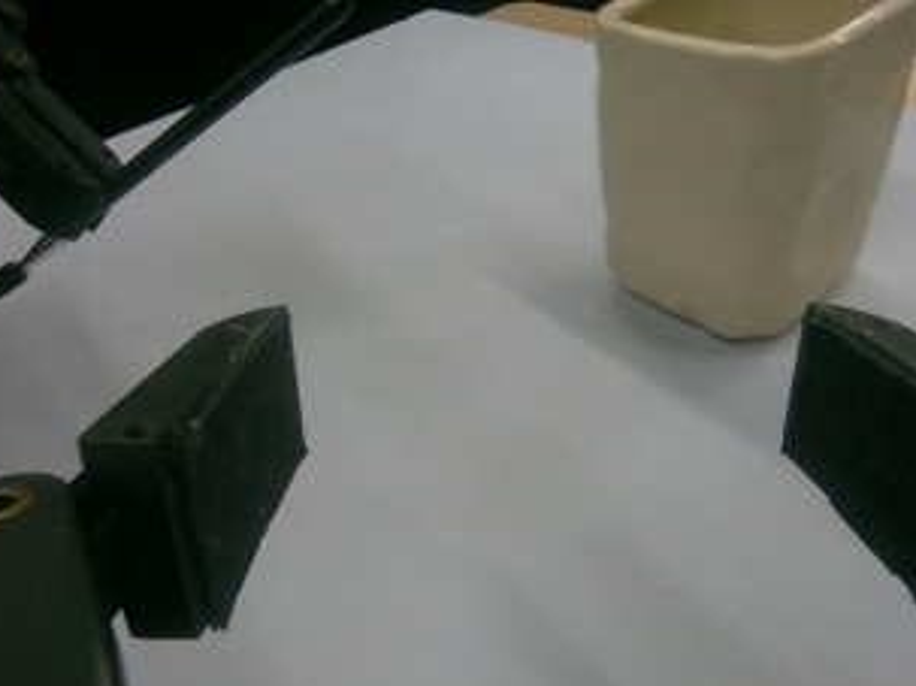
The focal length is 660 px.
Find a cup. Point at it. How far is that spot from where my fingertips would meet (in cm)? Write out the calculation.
Where the fingertips would meet: at (549, 400), depth ≈ 11.2 cm
Cup: at (754, 86), depth ≈ 17.8 cm
Ahead = object depth − fingertip depth = 17.8 − 11.2 = 6.6 cm
Right of the fingertips ≈ 6.1 cm
Down from the fingertips ≈ -8.2 cm
Distance = √(ahead² + right² + down²) = √(6.6² + 6.1² + (-8.2)²) = 12.2 cm
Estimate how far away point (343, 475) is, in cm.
22.9
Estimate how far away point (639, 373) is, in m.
0.24
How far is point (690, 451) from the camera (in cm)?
21.3
